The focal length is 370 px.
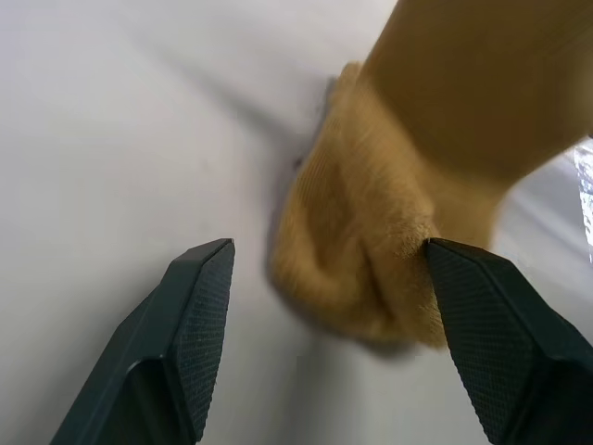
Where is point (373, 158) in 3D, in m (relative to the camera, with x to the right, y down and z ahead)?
(0.025, -0.021, 0.118)

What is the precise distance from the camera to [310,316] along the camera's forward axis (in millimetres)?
109

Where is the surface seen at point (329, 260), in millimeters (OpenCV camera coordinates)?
(10, 12, 115)

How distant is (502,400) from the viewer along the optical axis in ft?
0.22

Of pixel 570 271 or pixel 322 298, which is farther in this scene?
pixel 570 271

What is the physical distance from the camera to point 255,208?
122 mm

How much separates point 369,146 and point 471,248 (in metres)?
0.05

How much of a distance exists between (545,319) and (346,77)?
13.0 cm

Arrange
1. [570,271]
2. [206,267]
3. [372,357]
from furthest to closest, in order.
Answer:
[570,271] → [372,357] → [206,267]

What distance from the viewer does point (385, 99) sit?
0.14 m

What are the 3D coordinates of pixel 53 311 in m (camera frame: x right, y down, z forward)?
(-0.057, 0.020, 0.085)

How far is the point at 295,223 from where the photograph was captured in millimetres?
119

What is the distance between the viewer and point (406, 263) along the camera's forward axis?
10.5cm

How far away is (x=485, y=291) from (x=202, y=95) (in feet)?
0.41

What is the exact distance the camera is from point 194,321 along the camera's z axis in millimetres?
69

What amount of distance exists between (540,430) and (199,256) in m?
0.07

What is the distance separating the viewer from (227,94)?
0.15 m

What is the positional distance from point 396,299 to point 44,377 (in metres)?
0.09

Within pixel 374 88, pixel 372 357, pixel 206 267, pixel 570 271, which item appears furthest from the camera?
pixel 570 271

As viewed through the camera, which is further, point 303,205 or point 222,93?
point 222,93

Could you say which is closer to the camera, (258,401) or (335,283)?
(258,401)

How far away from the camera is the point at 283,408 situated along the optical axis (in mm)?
93

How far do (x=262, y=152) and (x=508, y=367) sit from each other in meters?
0.10
